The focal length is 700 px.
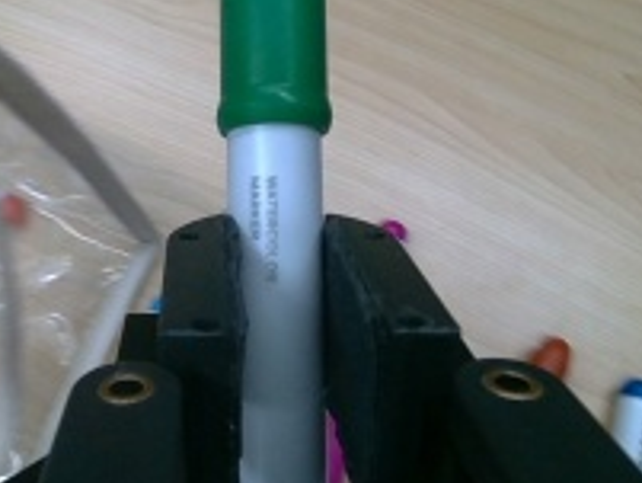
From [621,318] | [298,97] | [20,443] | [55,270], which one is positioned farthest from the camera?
[621,318]

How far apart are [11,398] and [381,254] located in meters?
0.243

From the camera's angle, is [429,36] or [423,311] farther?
[429,36]

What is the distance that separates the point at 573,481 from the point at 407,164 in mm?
287

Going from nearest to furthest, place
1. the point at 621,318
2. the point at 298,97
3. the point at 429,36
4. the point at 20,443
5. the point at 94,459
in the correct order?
1. the point at 94,459
2. the point at 298,97
3. the point at 20,443
4. the point at 621,318
5. the point at 429,36

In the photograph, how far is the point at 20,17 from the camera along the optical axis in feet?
1.136

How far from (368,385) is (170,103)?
0.933ft

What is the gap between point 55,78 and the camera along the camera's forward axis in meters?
0.336

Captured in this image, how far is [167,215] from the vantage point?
0.318 meters

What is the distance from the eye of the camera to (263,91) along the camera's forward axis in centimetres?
10.9

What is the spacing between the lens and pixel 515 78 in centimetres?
36.3

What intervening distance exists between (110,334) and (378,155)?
15.2 cm

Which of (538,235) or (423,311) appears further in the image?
(538,235)

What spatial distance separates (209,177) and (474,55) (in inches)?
5.91

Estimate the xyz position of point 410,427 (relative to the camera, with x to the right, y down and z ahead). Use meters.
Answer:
(0.009, 0.020, 0.078)

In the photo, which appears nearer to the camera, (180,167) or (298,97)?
(298,97)

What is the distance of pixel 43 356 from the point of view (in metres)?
0.290

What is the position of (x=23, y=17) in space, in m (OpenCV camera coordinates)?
(-0.157, -0.119, 0.346)

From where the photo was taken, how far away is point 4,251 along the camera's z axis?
0.993ft

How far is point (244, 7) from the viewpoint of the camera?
113mm

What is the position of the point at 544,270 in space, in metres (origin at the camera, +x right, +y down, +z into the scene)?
(0.098, 0.013, 0.330)

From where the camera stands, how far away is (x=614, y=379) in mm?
317

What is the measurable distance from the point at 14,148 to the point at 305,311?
268mm
